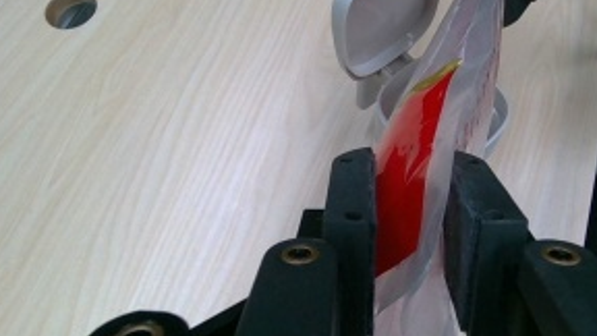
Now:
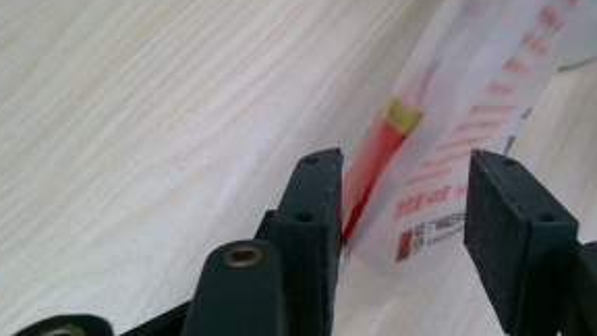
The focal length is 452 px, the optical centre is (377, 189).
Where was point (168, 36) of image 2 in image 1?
[149, 276]
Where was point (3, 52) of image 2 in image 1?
[44, 328]
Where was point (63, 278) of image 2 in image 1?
out of view
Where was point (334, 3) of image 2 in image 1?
[258, 205]
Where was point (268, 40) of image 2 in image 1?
[219, 257]
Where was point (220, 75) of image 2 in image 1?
[193, 299]
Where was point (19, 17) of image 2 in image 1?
[45, 295]
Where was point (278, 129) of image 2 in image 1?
hidden
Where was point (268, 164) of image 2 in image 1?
out of view
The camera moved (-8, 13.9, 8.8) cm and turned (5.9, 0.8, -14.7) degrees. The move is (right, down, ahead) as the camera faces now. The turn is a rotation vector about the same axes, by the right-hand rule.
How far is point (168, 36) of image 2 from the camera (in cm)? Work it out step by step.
Match in image 1: (149, 276)
Lens distortion: small
With the camera's turn undone = (149, 276) rotated by (-5.9, -0.8, 14.7) degrees = (116, 262)
Parallax in y = 262 - 36 = 226 px
Pixels from centre = 262 - 189 = 73 px
Depth = (focal length * move down - pixels from centre * move ahead) / parallax = (452 * 13.9 - 73 * 8.8) / 226 = (6282.8 - 642.4) / 226 = 5640.4 / 226 = 25.0 cm
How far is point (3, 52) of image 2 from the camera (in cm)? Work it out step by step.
Match in image 1: (44, 328)
Lens distortion: small
With the camera's turn undone = (44, 328) rotated by (-5.9, -0.8, 14.7) degrees = (-7, 287)
Parallax in y = 287 - 52 = 235 px
Pixels from centre = 287 - 189 = 98 px
Depth = (focal length * move down - pixels from centre * move ahead) / parallax = (452 * 13.9 - 98 * 8.8) / 235 = (6282.8 - 862.4) / 235 = 5420.4 / 235 = 23.1 cm
